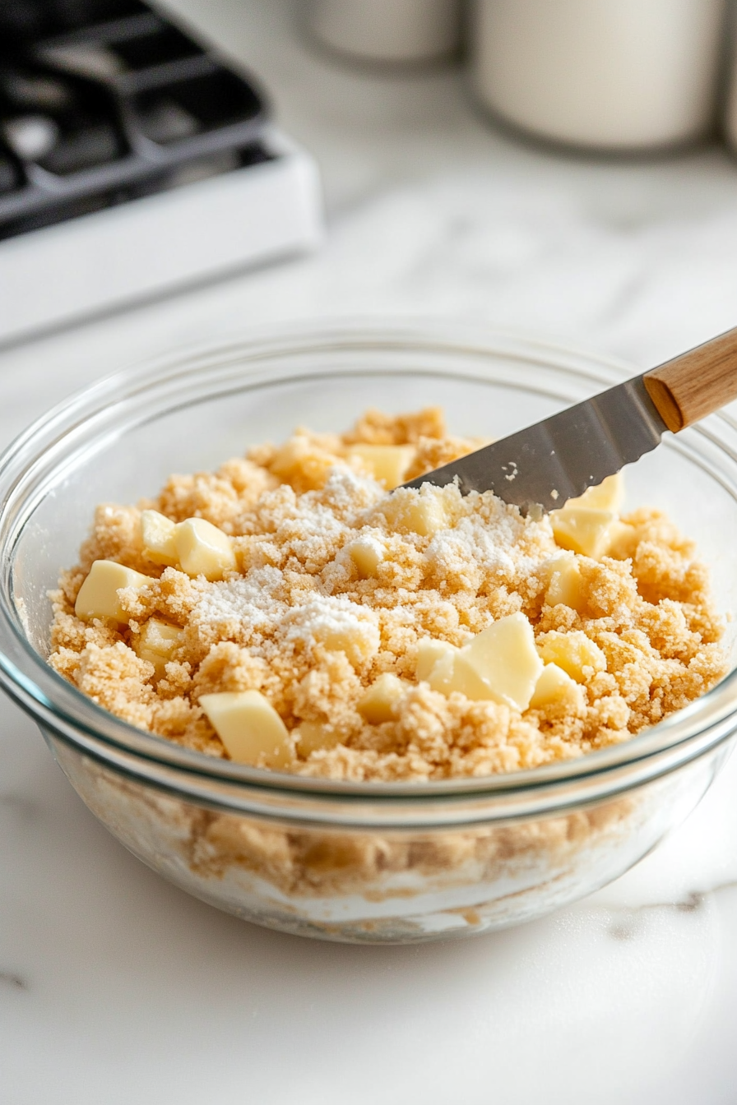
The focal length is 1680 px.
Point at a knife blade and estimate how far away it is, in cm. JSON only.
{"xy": [562, 451], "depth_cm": 54.4}
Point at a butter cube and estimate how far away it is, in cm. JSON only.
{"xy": [506, 660], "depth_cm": 48.8}
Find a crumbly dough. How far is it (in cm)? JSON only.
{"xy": [387, 612], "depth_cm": 51.5}
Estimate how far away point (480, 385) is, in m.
0.650
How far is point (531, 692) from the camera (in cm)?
48.7
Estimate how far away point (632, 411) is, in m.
0.535
